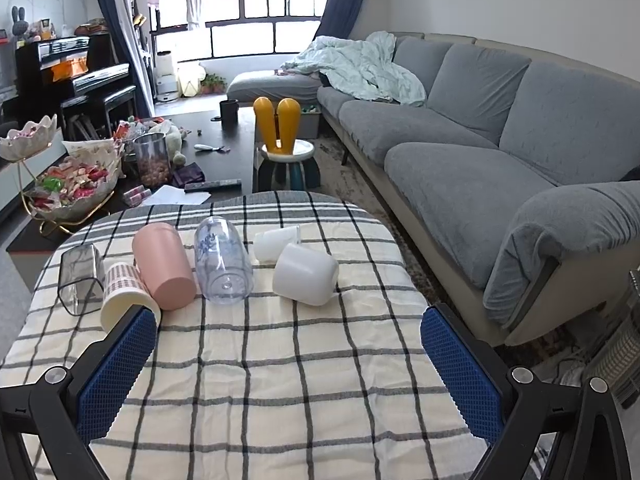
**Question:** In a swap of the pink cup at (158, 251) and the white cup at (305, 276), is the pink cup at (158, 251)'s trip across the image toward the right or left?
**Answer:** right

**Question:** Suppose the image were accidentally flipped horizontally. Would the white cup at (305, 276) then show up to the left or right of the pink cup at (158, 251)?
**Answer:** left

